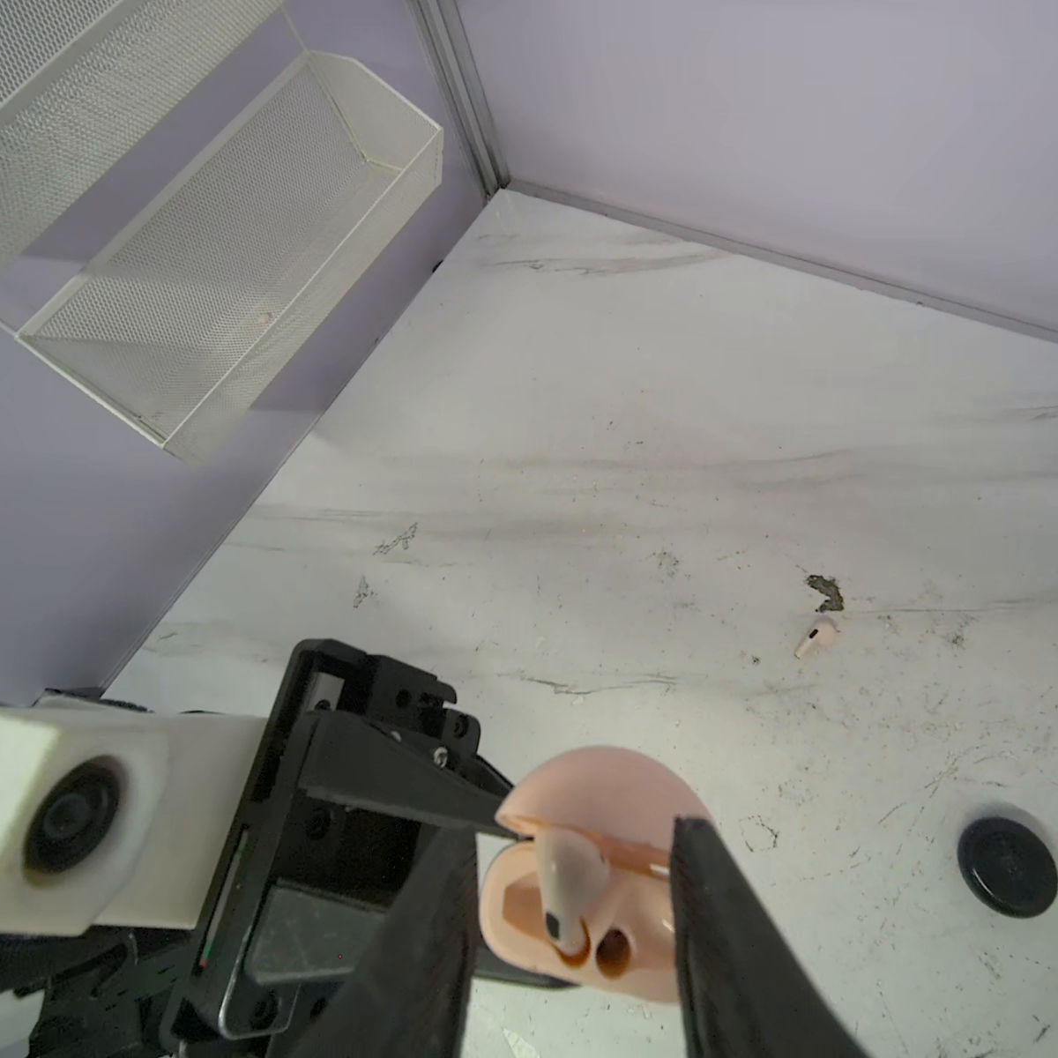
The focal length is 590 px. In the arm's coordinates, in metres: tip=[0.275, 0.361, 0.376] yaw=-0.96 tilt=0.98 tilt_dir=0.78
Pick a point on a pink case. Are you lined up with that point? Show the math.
Pink case: pixel (612, 971)
Going straight down, the gripper lands at: (699, 862)
Error right in the image ~ 0.000 m
Error up in the image ~ -0.019 m
Image right, in the arm's axes = (cos(yaw), sin(yaw)) = (cos(-0.96), sin(-0.96)) = (0.574, -0.819)
Image up, in the arm's axes = (-sin(yaw), cos(yaw)) = (0.819, 0.574)
Move = error right * image right + error up * image up = 0.000 * (0.574, -0.819) + (-0.019) * (0.819, 0.574) = (-0.016, -0.011) m
New position = tip + move = (0.275, 0.361) + (-0.016, -0.011) = (0.259, 0.350) m
Distance to move = sqrt((-0.016)**2 + (-0.011)**2) = 0.019 m
Lined up (within 0.02 m)? 0.019 < 0.02, so yes
